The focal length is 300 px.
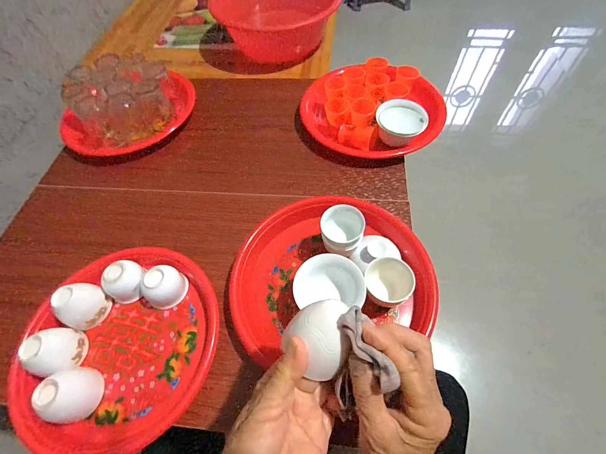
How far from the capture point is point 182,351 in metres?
0.37

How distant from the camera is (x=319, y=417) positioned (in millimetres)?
243

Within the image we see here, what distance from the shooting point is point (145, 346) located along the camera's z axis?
0.38 metres

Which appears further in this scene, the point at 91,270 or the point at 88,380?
the point at 91,270

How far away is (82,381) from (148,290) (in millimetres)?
116

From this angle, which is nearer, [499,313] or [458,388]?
[458,388]

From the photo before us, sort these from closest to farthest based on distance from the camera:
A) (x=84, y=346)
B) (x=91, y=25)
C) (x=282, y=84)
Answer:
(x=84, y=346) < (x=282, y=84) < (x=91, y=25)

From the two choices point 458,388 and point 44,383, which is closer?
point 44,383

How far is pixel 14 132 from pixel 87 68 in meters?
0.27

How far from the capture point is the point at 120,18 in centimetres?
94.0

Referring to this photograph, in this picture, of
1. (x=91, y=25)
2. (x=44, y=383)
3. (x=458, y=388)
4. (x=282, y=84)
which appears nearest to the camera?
(x=44, y=383)

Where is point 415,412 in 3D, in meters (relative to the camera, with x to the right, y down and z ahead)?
(0.079, 0.130, 0.207)

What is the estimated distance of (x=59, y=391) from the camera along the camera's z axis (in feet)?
1.02

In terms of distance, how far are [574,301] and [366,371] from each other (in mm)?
938

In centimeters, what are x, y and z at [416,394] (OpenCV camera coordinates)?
(8.0, 11.8, 20.8)

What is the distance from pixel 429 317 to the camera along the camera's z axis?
35.2 cm

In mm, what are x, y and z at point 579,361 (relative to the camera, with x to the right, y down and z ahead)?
(686, 335, 736)

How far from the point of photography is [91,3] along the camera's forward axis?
2.788ft

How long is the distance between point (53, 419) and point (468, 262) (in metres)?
1.07

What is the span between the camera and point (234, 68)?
783 mm

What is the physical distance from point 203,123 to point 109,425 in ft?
1.66

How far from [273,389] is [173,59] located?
861mm

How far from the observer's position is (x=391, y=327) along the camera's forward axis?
0.24 m
